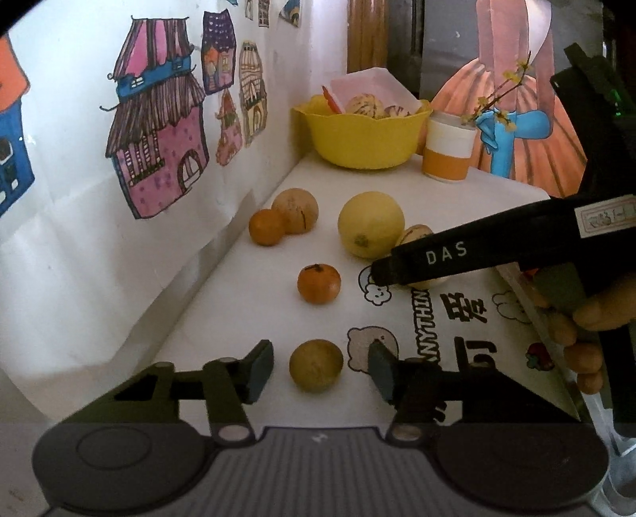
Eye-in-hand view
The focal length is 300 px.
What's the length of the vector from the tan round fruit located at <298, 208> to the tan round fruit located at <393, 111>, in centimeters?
Just about 22.7 cm.
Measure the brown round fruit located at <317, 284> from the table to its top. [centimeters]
I'd say 2.3 cm.
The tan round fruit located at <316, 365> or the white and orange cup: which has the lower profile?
The tan round fruit is less tall.
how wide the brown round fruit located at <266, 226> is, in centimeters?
It measures about 3.1 cm.
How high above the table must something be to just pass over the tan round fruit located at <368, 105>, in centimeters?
It reaches 11.9 cm.
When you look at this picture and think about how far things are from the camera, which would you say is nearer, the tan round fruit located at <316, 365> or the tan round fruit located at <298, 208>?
The tan round fruit located at <316, 365> is nearer.
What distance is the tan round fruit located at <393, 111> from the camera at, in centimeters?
The camera is 35.6 cm from the tan round fruit located at <393, 111>.
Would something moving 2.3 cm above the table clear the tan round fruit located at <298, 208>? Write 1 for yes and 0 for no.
0
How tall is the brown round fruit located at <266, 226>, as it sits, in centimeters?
Its top is 2.8 cm up.
